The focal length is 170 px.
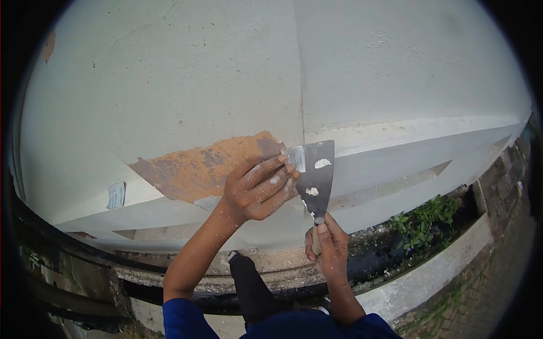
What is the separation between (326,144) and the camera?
224 millimetres

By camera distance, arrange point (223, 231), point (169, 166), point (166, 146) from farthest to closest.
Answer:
point (223, 231) > point (169, 166) > point (166, 146)

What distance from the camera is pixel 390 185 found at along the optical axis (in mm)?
729

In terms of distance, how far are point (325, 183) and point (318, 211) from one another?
0.045m

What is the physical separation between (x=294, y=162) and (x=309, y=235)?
12.6cm

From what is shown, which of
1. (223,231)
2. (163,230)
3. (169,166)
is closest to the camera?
(169,166)

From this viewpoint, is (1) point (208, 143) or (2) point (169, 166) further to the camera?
(2) point (169, 166)

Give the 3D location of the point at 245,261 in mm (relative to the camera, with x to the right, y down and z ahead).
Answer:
(-139, 387, 724)

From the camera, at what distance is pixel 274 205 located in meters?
0.206

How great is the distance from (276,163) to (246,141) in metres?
0.046

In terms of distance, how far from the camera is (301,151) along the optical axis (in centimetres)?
22.9

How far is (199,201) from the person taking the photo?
13.21 inches

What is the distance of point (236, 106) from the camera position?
0.529 feet

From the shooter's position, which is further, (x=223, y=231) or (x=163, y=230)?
(x=163, y=230)

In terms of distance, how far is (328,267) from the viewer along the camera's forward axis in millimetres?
235

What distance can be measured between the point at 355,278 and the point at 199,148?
6.179 ft

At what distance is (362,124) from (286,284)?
1123 mm

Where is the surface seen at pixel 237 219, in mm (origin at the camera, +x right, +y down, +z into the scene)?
(-60, 66, 256)

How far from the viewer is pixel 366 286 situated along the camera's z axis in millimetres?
1166

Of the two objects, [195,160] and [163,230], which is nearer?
[195,160]

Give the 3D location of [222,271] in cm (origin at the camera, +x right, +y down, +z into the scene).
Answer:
(-39.1, 69.3, 109.5)

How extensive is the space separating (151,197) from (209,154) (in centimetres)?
20.1

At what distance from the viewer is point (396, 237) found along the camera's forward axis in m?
1.547
